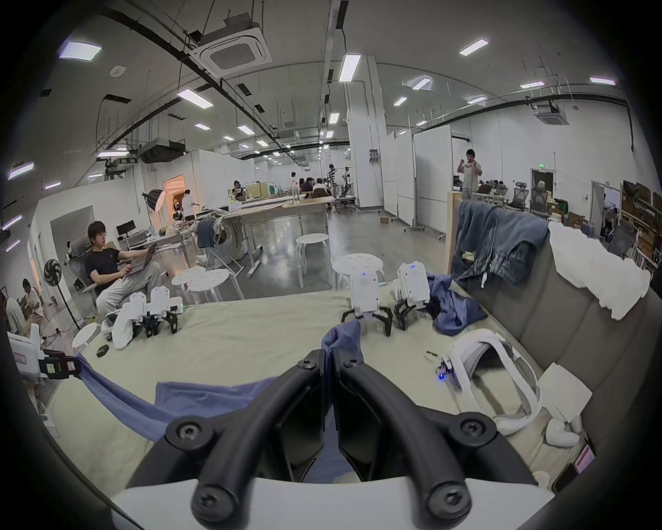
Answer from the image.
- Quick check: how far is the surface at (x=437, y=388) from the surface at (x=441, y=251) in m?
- about 2.38 m
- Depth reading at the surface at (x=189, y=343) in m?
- about 0.57 m
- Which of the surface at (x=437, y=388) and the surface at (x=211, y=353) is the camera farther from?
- the surface at (x=211, y=353)
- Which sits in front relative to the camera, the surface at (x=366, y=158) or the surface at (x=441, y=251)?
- the surface at (x=441, y=251)
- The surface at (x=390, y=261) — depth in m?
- about 2.22 m
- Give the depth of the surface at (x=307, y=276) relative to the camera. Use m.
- about 2.10 m
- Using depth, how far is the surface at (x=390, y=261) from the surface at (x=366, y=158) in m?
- about 4.12 m
